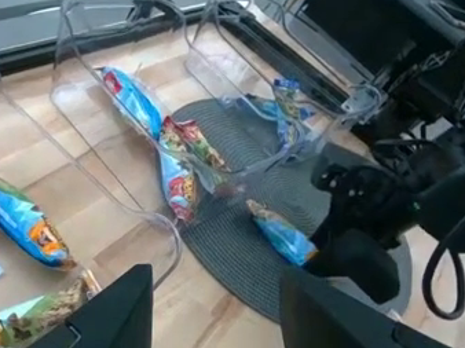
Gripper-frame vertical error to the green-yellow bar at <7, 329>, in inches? down by 5.2 in
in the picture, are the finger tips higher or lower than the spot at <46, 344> higher
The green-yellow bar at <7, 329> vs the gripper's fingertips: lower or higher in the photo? lower
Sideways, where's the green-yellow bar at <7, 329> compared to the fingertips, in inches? left by 5.1 in
